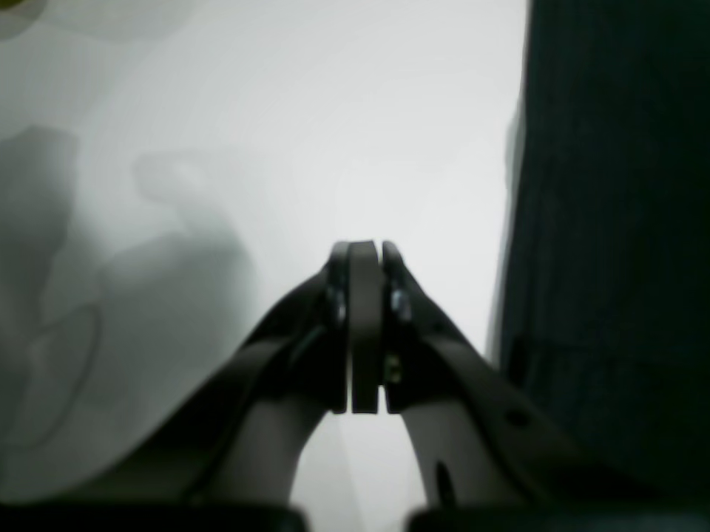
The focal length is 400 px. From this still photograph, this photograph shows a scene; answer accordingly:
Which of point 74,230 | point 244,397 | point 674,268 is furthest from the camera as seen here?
point 74,230

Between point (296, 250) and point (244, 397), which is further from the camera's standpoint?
point (296, 250)

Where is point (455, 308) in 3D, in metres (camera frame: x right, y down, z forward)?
(0.050, 0.021, 0.200)

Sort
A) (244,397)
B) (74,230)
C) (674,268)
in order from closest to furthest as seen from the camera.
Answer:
(244,397) → (674,268) → (74,230)

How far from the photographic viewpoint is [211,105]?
0.257 m

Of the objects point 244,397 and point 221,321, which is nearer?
point 244,397

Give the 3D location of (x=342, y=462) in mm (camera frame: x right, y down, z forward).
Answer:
(-6, 97, 197)

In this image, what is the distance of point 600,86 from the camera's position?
211 millimetres

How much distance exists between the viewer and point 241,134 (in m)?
0.247

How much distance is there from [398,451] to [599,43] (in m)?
0.240

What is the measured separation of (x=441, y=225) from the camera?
0.689 ft

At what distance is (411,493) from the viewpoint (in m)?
0.189

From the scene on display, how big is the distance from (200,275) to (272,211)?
56 millimetres

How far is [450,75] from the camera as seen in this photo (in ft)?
0.744

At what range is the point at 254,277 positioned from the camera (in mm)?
224

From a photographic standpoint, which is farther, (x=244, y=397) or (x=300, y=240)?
(x=300, y=240)

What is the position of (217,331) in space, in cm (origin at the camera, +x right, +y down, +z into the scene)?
(-7.6, 3.6, 22.2)

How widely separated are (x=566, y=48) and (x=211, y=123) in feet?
0.691

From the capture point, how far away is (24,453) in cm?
23.3

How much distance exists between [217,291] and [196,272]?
0.061ft

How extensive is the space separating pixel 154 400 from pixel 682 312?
271mm

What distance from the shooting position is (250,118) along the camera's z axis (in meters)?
0.248

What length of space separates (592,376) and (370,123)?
0.174m
